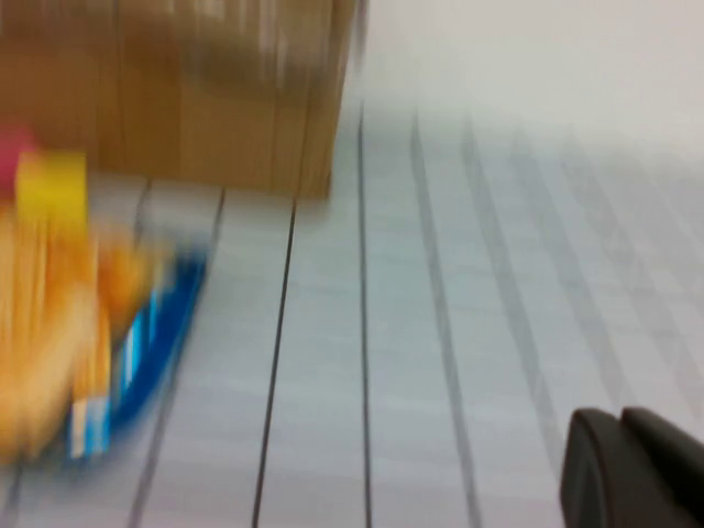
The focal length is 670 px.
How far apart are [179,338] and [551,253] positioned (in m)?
0.283

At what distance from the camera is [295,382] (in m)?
0.343

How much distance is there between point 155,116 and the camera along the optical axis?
1.323 ft

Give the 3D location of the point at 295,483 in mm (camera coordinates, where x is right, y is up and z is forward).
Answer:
(-24, -91, 296)

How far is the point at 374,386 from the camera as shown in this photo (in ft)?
1.148

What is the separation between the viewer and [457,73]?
576 millimetres

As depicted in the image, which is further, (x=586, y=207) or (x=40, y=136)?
(x=586, y=207)

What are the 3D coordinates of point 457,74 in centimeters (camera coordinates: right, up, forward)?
(9.2, 17.6, 57.7)

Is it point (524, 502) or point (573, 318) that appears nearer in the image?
point (524, 502)

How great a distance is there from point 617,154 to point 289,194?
0.351 m

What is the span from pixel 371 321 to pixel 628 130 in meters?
0.365

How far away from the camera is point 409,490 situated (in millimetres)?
305

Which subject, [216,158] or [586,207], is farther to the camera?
[586,207]

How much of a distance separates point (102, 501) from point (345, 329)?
15.8 cm

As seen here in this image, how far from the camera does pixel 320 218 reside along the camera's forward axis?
0.464m

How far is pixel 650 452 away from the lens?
0.321 feet

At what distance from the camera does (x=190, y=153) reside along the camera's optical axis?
16.58 inches

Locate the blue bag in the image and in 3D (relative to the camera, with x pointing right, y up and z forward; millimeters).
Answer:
[122,353], at (-96, -32, 282)
